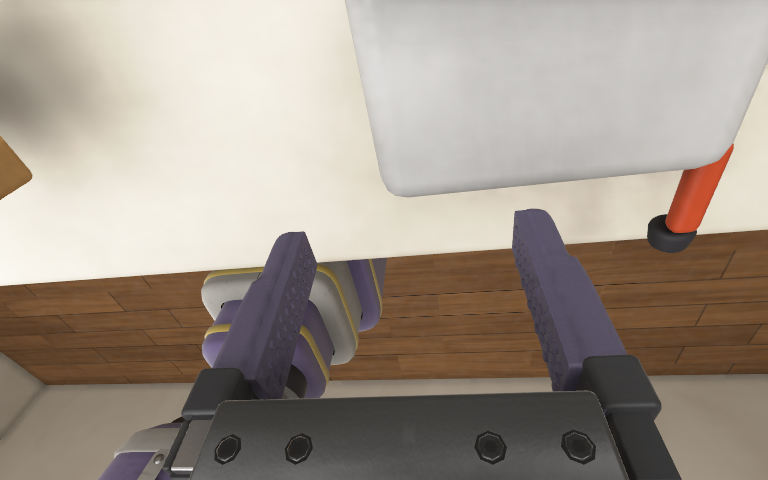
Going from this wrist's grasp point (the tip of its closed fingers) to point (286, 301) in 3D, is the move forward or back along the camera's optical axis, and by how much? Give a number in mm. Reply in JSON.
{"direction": "back", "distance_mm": 20}

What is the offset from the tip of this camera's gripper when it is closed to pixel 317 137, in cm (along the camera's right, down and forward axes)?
(-4.6, -5.8, 8.4)

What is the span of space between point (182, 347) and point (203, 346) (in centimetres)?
146.5

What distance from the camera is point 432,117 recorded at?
12.2 cm

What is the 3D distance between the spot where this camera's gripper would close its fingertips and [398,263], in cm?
115.4

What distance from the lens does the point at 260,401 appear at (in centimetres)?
7.2

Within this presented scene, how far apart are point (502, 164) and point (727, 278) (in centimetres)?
150.6

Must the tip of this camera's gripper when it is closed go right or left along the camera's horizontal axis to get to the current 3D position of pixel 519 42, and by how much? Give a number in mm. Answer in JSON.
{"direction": "right", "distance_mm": 30}

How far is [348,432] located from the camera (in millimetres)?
65

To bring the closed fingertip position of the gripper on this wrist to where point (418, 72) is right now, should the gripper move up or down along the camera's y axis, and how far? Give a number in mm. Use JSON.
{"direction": "up", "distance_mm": 50}

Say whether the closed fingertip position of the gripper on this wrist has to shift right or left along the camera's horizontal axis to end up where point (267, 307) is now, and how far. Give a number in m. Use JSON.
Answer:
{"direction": "left", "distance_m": 0.041}

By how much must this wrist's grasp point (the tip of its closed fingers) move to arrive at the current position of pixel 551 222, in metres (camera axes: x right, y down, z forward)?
(0.041, -0.005, -0.018)

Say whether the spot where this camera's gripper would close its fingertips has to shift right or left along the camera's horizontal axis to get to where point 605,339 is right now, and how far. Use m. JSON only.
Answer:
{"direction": "right", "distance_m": 0.039}

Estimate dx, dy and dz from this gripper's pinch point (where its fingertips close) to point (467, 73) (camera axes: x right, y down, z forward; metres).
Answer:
(0.017, -0.049, -0.017)

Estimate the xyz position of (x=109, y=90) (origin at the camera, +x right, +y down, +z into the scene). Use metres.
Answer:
(-0.150, -0.082, 0.207)

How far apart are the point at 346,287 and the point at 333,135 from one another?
0.389m

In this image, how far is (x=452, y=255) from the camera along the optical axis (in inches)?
48.73

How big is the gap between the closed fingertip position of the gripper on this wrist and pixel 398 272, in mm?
1184

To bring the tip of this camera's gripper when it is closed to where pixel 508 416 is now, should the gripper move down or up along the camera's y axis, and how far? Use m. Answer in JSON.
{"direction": "down", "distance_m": 0.029}

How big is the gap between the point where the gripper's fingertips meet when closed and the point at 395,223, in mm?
118
